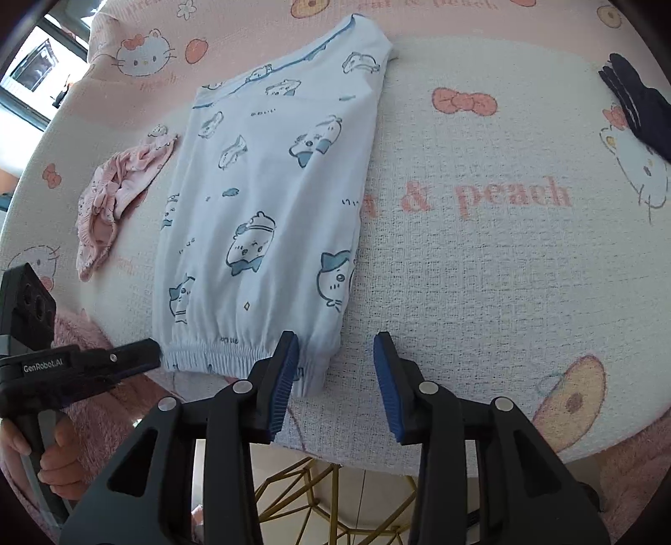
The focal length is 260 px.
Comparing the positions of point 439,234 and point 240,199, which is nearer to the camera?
point 439,234

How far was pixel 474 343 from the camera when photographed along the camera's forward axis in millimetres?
111

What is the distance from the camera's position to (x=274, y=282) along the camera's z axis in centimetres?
13.3

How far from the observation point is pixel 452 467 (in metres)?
0.046

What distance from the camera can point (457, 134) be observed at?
0.141 metres

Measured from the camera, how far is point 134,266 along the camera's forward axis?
228 mm

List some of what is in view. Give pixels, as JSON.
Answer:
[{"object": "dark cloth", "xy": [641, 109]}]

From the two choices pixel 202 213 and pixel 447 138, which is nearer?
pixel 447 138

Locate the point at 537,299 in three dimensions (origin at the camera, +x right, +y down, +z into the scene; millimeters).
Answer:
(105, 13, 103)

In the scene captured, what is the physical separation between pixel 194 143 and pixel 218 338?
219 millimetres

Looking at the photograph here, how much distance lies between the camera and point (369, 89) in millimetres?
160

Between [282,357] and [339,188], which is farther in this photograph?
[339,188]

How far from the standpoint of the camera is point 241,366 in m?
0.138

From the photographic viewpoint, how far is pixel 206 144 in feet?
0.702

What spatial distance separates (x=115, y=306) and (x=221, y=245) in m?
0.212

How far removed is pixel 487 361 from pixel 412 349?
0.040m

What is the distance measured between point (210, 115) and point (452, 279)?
29.8 centimetres

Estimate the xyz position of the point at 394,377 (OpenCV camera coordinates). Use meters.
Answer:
(0.021, 0.036, 0.084)
